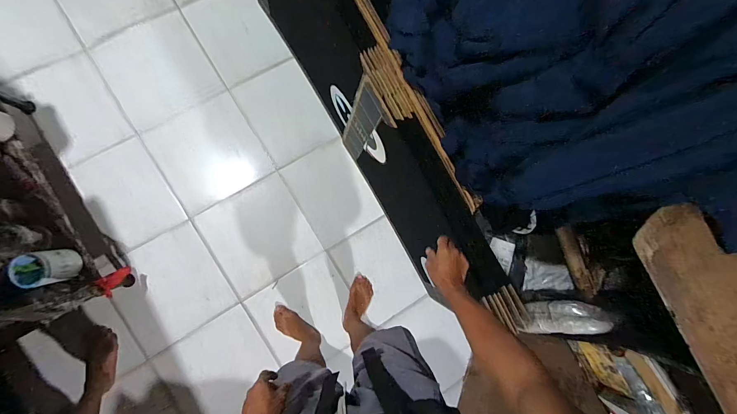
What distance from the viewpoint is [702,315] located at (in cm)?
60.2

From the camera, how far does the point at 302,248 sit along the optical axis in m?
1.354

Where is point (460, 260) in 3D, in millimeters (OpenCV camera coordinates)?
(192, 113, 662)

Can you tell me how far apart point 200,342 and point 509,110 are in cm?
138.9

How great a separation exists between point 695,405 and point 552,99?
1.224 metres

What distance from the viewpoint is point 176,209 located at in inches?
50.59

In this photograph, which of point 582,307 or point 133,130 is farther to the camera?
point 133,130

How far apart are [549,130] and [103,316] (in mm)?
1611

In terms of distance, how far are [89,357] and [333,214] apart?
3.540ft

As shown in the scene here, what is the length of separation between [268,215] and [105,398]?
2.926 ft

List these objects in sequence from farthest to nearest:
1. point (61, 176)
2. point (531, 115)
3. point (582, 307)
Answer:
1. point (61, 176)
2. point (582, 307)
3. point (531, 115)

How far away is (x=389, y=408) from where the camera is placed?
1.634ft

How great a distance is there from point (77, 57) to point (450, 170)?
5.400 ft

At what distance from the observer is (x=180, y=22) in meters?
1.357

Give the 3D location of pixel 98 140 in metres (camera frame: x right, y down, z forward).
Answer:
(-1.075, -0.266, 1.259)

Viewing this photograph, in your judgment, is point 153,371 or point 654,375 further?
point 153,371

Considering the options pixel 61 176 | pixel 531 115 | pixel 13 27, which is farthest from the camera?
pixel 13 27

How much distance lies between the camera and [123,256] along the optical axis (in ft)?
4.102

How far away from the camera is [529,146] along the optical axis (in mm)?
579

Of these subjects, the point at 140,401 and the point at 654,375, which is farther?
the point at 140,401

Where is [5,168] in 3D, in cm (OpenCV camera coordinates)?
(-119.8, -12.6, 104.4)

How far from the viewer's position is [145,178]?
127.4cm

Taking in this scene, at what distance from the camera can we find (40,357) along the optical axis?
1165 mm
